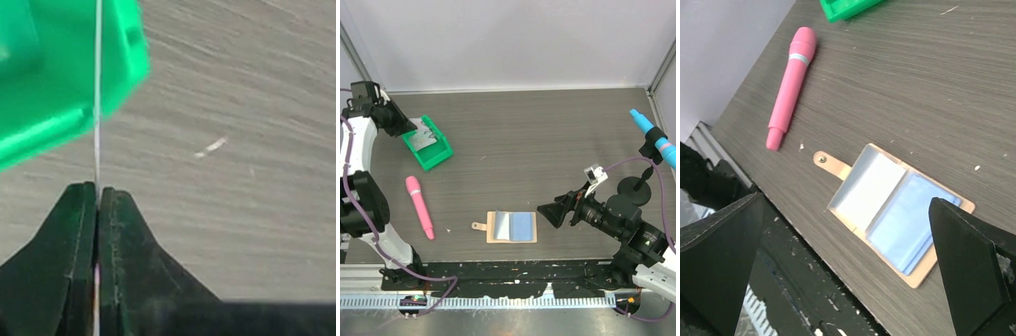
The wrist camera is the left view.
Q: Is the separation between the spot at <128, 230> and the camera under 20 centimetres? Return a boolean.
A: True
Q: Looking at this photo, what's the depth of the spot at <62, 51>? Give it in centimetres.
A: 29.8 centimetres.
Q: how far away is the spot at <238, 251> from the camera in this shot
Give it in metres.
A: 0.463 metres.
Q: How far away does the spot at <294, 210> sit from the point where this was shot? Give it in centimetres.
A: 48.3 centimetres.
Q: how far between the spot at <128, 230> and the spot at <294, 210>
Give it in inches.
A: 15.1 inches.
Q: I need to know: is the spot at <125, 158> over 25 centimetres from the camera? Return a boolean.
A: True
